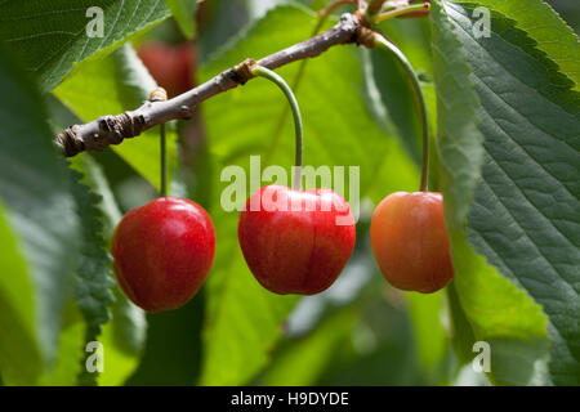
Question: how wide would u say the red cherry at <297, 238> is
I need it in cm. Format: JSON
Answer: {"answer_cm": 2.2}

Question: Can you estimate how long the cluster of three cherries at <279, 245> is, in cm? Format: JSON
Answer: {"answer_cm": 6.4}

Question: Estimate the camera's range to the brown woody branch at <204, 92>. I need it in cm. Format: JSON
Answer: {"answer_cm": 22.7}

